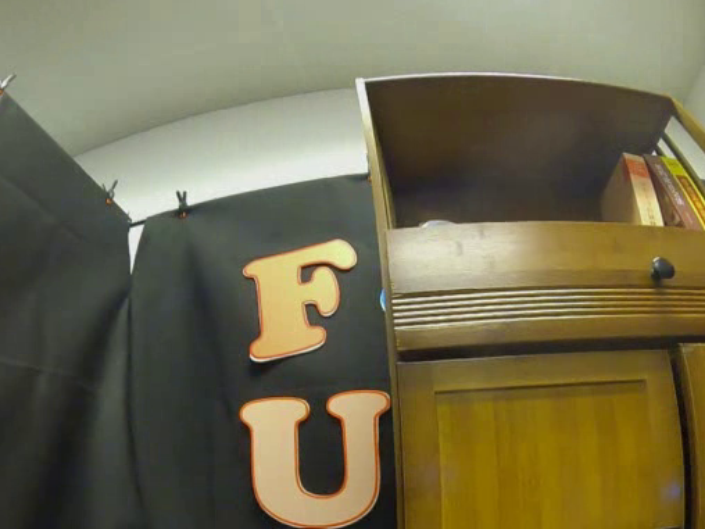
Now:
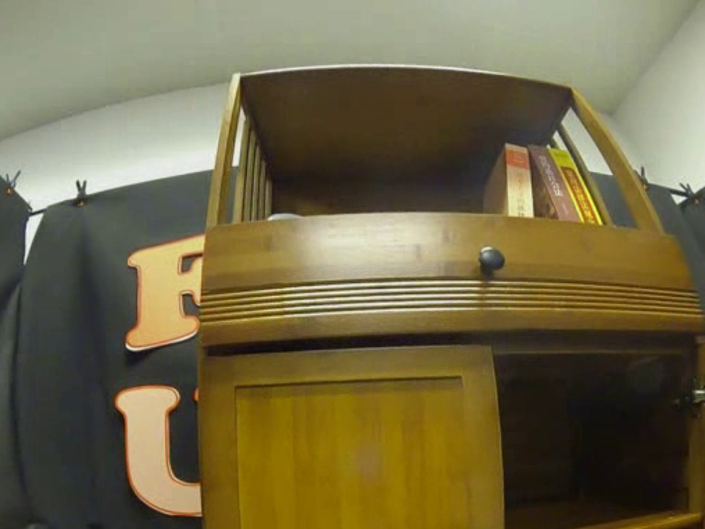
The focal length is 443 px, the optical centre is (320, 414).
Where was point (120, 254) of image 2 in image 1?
[233, 265]
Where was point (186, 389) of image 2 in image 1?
[317, 400]
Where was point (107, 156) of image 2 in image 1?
[201, 167]
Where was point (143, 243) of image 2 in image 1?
[258, 253]
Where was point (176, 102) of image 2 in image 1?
[263, 112]
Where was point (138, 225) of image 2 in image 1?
[247, 236]
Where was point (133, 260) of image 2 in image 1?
[250, 270]
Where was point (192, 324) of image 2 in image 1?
[319, 334]
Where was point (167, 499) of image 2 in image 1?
[296, 511]
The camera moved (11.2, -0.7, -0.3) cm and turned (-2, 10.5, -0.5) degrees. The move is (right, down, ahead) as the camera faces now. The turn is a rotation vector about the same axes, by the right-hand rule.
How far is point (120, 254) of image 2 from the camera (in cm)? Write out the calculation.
Same point in image 1: (233, 265)
Lens distortion: too large to triangulate
Depth by eye ≈ 100.1 cm
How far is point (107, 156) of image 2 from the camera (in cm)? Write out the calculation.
Same point in image 1: (201, 167)
Lens distortion: too large to triangulate
Depth by eye ≈ 151.6 cm
